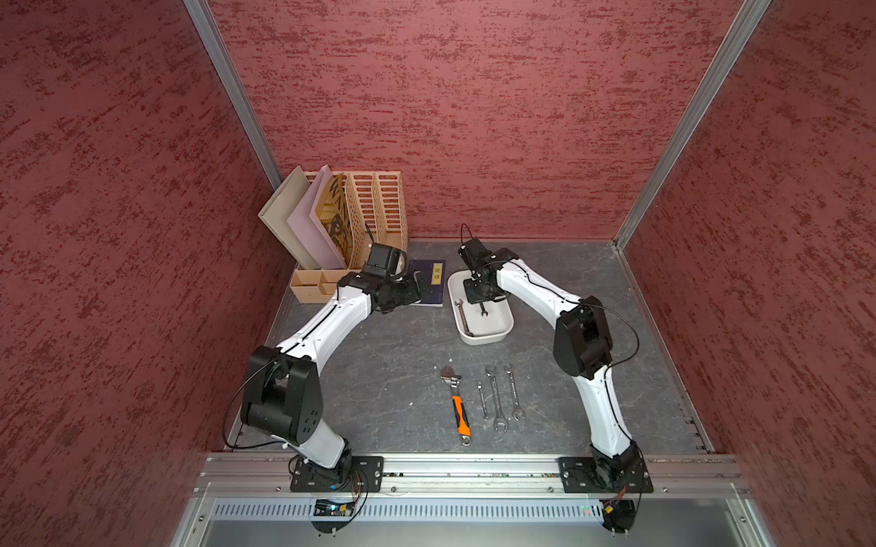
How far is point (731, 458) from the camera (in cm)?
78.8
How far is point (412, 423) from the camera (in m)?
0.831
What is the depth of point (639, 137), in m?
0.957
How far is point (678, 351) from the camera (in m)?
0.968
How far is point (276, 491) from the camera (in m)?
0.734
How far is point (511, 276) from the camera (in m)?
0.680
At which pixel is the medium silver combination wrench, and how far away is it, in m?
(518, 412), 0.844 m
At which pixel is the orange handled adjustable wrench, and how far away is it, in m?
(449, 376), 0.894 m
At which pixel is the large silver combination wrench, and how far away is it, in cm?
(501, 424), 82.4 cm
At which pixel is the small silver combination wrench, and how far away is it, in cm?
(486, 415), 84.1 cm
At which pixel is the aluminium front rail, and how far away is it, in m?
(682, 475), 0.774 m
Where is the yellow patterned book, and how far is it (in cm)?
(335, 214), 101.8 cm
